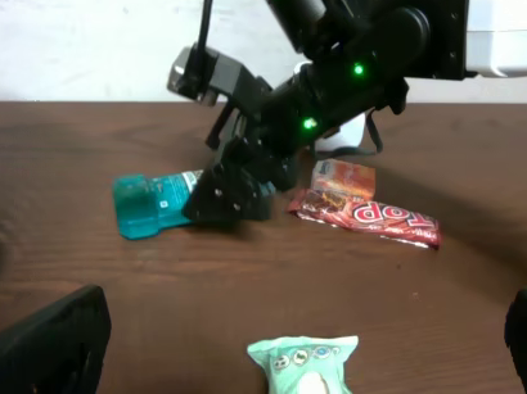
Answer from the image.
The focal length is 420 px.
(1) If you rotated this photo by 180 degrees, would the teal packet at (300, 361) be the higher of the two, compared with the red-orange candy wrapper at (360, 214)?
Solution: yes
(2) Does moving the red-orange candy wrapper to the image centre require decreasing its x-coordinate?
Solution: yes
(3) Suppose two copies of the red-orange candy wrapper slid sideways at the same speed in opposite directions. Which way, left or right, is the one that exits the photo first going?
Solution: right
(4) To touch the red-orange candy wrapper, would the camera have to travel farther than the teal packet at (300, 361) is from it?
Solution: yes
(5) Which is safer from a crop that removes the bottom part of the photo, the red-orange candy wrapper or the teal packet at (300, 361)?
Solution: the red-orange candy wrapper
(6) Is the sign of range_to(the red-orange candy wrapper) minus range_to(the teal packet at (300, 361)) negative or positive?
Solution: positive
